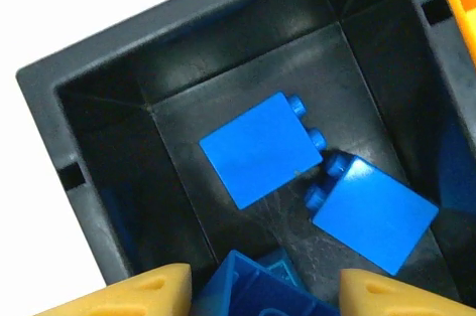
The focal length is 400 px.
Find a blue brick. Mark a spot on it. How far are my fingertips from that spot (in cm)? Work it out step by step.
Where the fingertips would meet: at (265, 287), depth ~ 9.4 cm
Blue brick: at (263, 149), depth ~ 15.4 cm
Forward = object depth - fingertip depth = 15.4 - 9.4 = 6.0 cm
Right of the fingertips ~ 0.0 cm
Down from the fingertips ~ -3.2 cm
Total distance = sqrt(forward**2 + right**2 + down**2) = sqrt(6.0**2 + 0.0**2 + (-3.2)**2) = 6.8 cm
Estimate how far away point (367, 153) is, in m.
0.18
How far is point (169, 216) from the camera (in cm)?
15.7
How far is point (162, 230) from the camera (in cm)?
14.5
